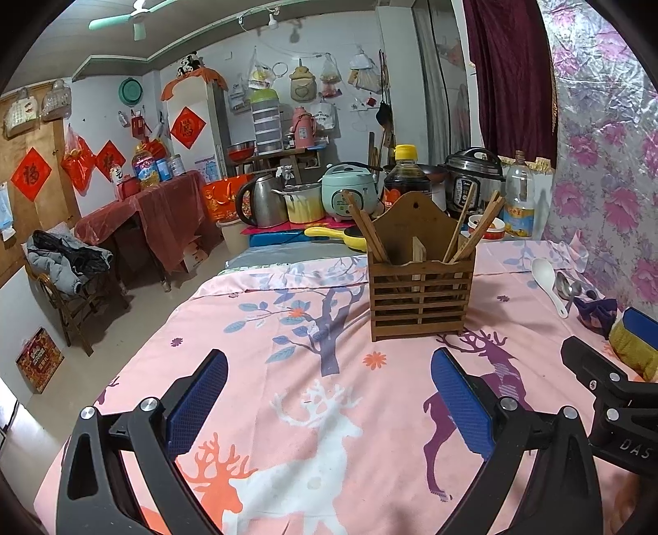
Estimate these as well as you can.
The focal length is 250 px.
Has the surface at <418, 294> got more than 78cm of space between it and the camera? No
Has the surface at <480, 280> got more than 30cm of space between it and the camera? Yes
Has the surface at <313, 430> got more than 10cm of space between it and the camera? Yes
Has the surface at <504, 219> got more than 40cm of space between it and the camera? Yes
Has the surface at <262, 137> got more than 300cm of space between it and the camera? No
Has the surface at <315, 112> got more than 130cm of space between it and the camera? Yes
